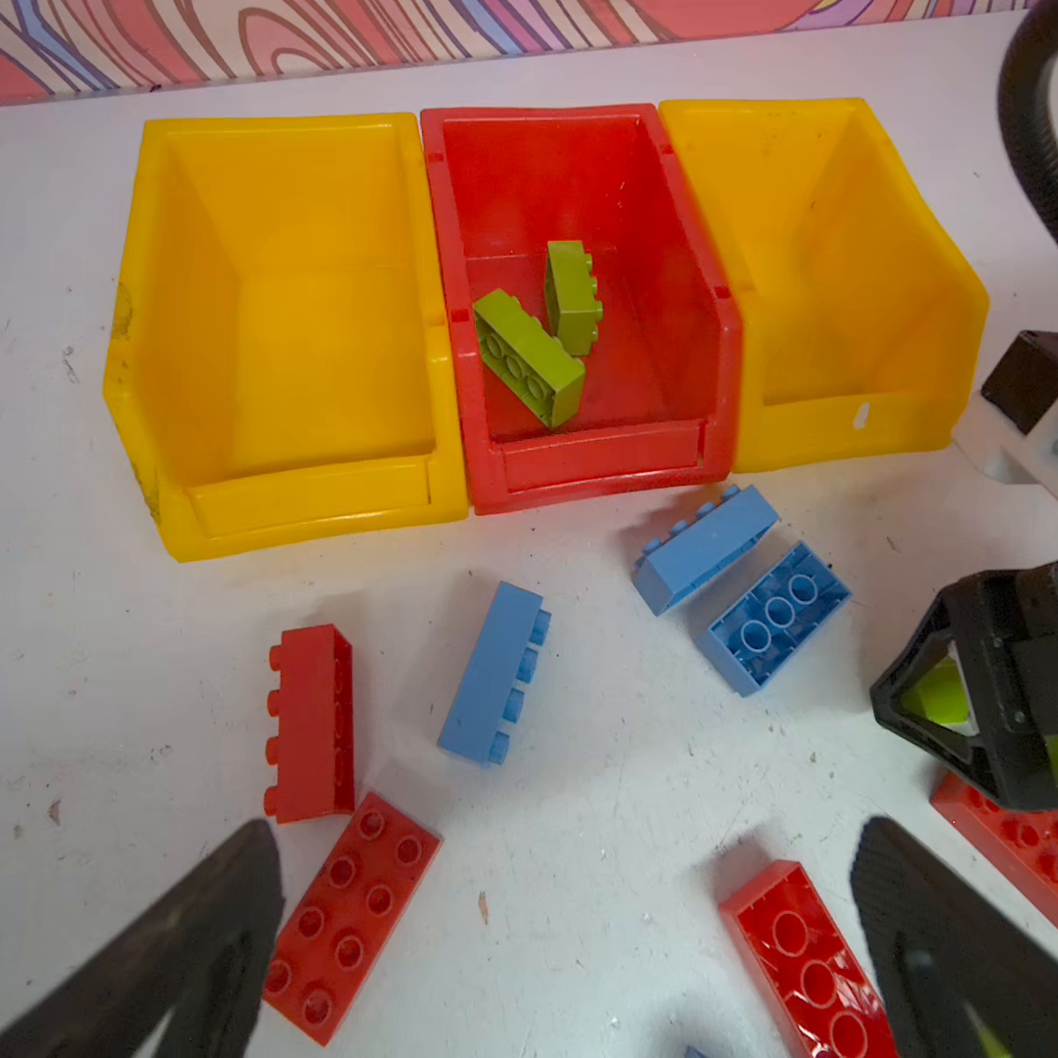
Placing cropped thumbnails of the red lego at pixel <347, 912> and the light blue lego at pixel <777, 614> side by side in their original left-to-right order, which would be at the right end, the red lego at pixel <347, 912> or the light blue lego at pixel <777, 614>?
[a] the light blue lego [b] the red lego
a
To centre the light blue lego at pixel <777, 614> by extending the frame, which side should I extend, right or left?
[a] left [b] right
b
